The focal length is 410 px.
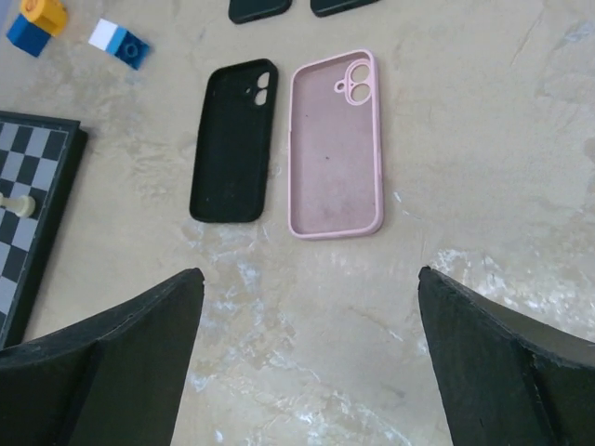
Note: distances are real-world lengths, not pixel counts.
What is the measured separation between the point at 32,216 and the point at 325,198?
0.36 meters

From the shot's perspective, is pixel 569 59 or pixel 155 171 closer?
pixel 569 59

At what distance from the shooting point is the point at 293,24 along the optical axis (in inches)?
14.81

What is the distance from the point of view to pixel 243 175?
0.36 m

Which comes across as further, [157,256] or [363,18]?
[157,256]

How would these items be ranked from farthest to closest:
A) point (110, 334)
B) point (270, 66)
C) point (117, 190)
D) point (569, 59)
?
1. point (117, 190)
2. point (270, 66)
3. point (569, 59)
4. point (110, 334)

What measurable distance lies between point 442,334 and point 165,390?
81 millimetres

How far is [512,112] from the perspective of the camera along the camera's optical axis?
0.27 m

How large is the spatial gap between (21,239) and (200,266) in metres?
0.25

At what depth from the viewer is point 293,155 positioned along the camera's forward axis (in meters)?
0.34

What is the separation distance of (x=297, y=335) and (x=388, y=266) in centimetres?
8.9

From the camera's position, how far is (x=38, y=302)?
18.28 inches

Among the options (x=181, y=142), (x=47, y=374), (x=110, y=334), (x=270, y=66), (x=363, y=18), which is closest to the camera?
(x=47, y=374)

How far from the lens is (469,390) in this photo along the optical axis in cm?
9.7

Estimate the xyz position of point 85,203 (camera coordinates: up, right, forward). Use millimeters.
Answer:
(21, -240, 462)

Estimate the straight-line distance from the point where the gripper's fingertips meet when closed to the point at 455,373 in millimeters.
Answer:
58

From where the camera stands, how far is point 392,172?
302mm

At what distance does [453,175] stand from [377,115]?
0.252ft

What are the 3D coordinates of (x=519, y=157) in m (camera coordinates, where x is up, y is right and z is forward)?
(0.044, 0.148, 0.263)

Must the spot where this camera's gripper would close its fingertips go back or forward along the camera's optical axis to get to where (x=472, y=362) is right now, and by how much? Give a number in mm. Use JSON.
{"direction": "back", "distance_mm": 53}

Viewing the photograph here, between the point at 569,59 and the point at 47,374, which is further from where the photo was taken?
the point at 569,59

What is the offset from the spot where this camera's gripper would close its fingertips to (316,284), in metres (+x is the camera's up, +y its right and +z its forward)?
(-0.020, 0.012, 0.163)

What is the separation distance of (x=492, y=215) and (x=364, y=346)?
125 mm

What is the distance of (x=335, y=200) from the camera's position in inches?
12.54

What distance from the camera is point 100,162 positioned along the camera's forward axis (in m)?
0.46

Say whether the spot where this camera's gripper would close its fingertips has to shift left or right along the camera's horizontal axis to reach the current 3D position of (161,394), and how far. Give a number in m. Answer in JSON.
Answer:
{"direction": "left", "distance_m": 0.040}

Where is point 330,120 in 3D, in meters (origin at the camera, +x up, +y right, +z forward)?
(0.085, 0.028, 0.335)
